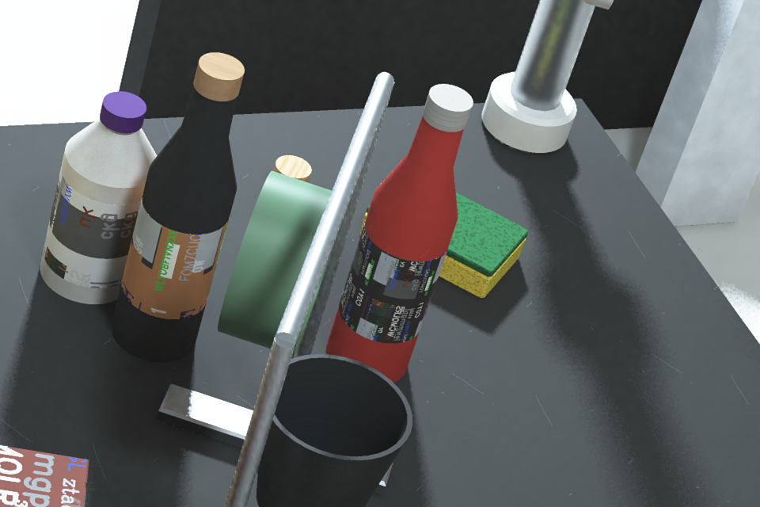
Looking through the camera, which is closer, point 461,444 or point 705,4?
point 461,444

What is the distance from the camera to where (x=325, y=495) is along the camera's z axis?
137.3cm

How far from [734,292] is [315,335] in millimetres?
1494

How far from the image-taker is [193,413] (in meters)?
1.67

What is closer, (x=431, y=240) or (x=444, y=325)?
(x=431, y=240)

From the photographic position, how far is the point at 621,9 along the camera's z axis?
10.175 ft

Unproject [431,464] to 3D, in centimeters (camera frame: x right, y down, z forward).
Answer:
(3.5, 14.5, 170.3)

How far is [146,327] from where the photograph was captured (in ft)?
5.57

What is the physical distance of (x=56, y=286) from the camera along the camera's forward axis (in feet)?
5.72

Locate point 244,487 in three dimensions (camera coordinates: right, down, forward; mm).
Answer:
(-73, 126, 1341)

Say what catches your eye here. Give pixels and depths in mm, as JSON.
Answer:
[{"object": "bottle", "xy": [403, 243], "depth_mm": 1675}]

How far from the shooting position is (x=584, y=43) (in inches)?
122.63

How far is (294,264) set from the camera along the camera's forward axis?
1.45m

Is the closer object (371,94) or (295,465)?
(295,465)

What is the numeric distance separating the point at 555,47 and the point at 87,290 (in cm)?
46.0

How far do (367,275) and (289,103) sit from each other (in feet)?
4.27

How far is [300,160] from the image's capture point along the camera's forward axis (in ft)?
6.22

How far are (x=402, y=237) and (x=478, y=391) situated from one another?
0.528 ft
